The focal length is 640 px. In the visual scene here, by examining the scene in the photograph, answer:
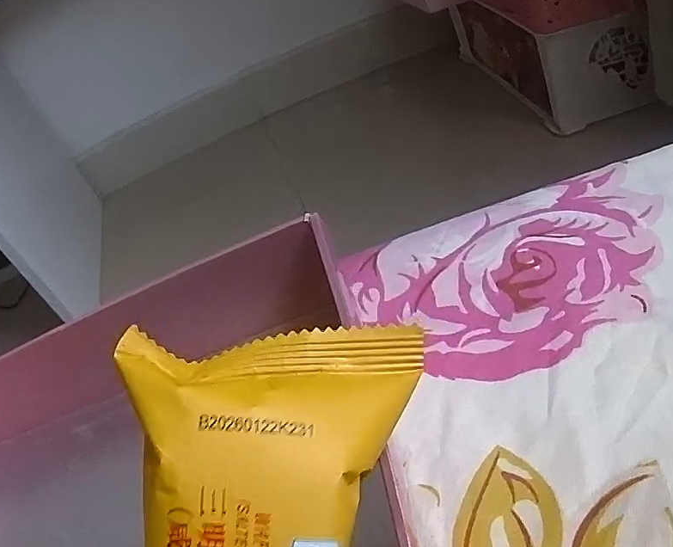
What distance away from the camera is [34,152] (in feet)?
2.811

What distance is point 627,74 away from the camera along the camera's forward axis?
2.515 ft

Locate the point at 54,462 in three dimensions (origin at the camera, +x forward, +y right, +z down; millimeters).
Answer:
(238, -116, 75)

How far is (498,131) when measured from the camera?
862mm

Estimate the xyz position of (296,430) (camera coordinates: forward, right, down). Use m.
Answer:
(0.107, -0.007, 0.027)

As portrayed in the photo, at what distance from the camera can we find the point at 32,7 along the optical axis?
85.2 centimetres

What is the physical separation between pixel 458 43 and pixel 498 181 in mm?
410

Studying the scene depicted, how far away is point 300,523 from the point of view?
0.333 ft

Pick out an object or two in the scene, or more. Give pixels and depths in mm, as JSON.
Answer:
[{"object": "flower-patterned cloth", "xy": [625, 384], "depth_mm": 189}]

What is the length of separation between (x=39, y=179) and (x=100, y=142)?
0.719 feet

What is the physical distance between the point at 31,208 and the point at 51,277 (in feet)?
0.344

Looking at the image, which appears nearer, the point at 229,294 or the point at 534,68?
the point at 229,294

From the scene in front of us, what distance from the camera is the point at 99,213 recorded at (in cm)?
102.8

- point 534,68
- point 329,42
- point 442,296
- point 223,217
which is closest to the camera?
point 442,296

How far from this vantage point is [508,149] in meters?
0.828

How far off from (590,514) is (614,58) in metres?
0.746

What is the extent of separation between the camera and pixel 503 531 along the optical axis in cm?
16.7

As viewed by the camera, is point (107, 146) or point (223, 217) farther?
point (107, 146)
